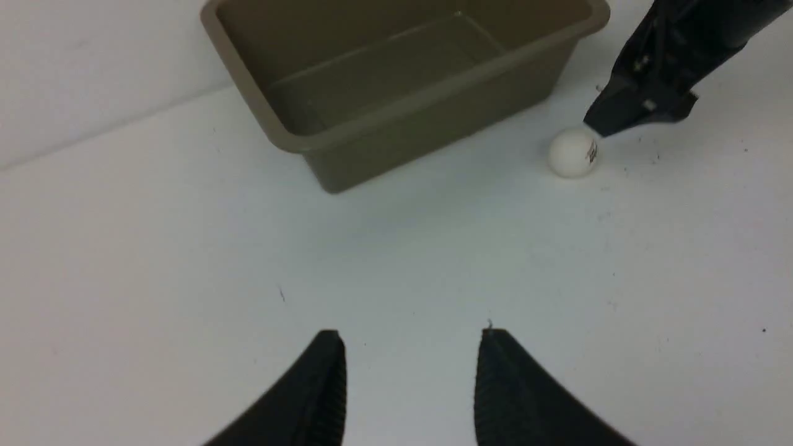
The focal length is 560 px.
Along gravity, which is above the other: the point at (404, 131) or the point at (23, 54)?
The point at (23, 54).
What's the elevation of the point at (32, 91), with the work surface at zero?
6.0 cm.
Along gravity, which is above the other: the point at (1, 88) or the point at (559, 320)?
The point at (1, 88).
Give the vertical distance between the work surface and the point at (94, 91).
4.1 cm.
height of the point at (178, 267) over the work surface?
0.0 cm.
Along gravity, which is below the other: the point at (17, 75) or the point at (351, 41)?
The point at (351, 41).
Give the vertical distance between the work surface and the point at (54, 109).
3.7 cm.
